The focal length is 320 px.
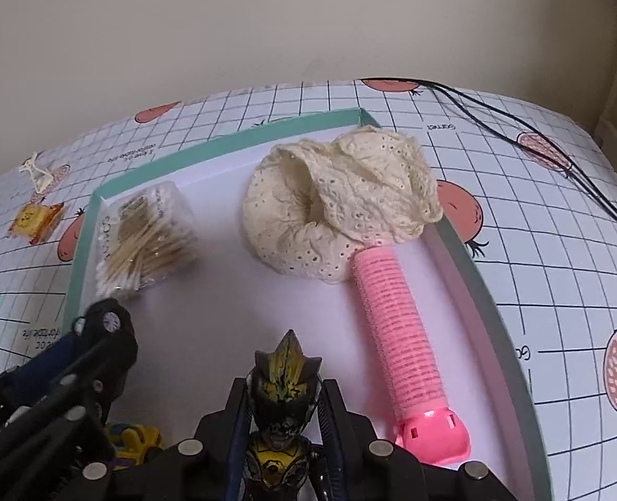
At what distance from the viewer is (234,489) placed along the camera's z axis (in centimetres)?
6.1

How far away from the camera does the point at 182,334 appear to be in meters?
0.167

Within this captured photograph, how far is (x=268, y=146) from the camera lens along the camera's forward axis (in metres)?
0.245

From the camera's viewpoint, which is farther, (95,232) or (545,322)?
(95,232)

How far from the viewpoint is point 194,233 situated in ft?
0.640

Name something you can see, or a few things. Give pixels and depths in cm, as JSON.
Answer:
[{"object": "tray", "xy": [487, 304], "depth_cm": 14.6}]

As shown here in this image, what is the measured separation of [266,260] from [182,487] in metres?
0.135

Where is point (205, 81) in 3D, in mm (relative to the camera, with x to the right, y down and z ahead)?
(-140, -252, 401)

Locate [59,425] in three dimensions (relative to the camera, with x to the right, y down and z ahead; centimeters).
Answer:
(-7.2, 4.7, 6.0)

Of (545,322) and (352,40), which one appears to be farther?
(352,40)

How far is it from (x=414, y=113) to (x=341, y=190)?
0.643ft

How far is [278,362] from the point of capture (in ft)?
0.339

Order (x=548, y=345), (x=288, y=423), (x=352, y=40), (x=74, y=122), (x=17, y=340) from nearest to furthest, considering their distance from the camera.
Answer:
1. (x=288, y=423)
2. (x=548, y=345)
3. (x=17, y=340)
4. (x=352, y=40)
5. (x=74, y=122)

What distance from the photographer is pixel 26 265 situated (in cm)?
23.4

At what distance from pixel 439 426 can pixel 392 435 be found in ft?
0.093

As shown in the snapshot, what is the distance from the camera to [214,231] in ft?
0.688

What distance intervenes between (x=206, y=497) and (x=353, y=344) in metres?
0.111

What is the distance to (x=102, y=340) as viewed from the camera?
120mm
